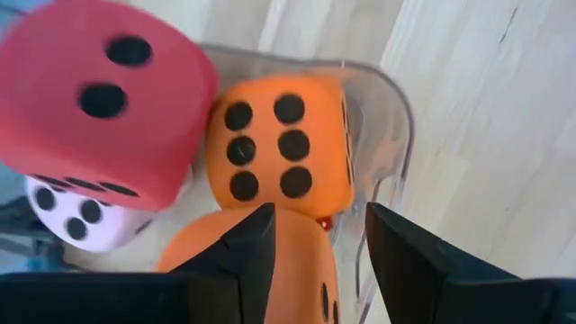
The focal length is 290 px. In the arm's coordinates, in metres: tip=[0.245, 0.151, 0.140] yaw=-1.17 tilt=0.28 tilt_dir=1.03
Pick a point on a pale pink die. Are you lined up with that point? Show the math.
Pale pink die: at (76, 211)
Where the gripper would land: (324, 190)
Offset right in the picture ~ -0.175 m
Offset up in the picture ~ -0.025 m
Picture right, in the arm's axes = (cos(yaw), sin(yaw)) = (cos(-1.17), sin(-1.17)) = (0.390, -0.921)
Picture up, in the arm's axes = (-sin(yaw), cos(yaw)) = (0.921, 0.390)
Move = offset right * picture right + offset up * picture up = -0.175 * (0.390, -0.921) + (-0.025) * (0.921, 0.390) = (-0.091, 0.151) m
Goal = tip + move = (0.245, 0.151) + (-0.091, 0.151) = (0.154, 0.302) m
Distance to move = sqrt((-0.091)**2 + 0.151**2) = 0.176 m
Lined up (within 0.02 m)? 0.176 >= 0.02, so no
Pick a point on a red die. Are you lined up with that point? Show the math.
Red die: at (103, 113)
Where the gripper would land: (324, 190)
Offset right in the picture ~ -0.092 m
Offset up in the picture ~ 0.040 m
Picture right, in the arm's axes = (cos(yaw), sin(yaw)) = (cos(-1.17), sin(-1.17)) = (0.390, -0.921)
Picture up, in the arm's axes = (-sin(yaw), cos(yaw)) = (0.921, 0.390)
Move = offset right * picture right + offset up * picture up = -0.092 * (0.390, -0.921) + 0.040 * (0.921, 0.390) = (0.001, 0.100) m
Goal = tip + move = (0.245, 0.151) + (0.001, 0.100) = (0.246, 0.251) m
Distance to move = sqrt(0.001**2 + 0.100**2) = 0.100 m
Lined up (within 0.02 m)? 0.100 >= 0.02, so no
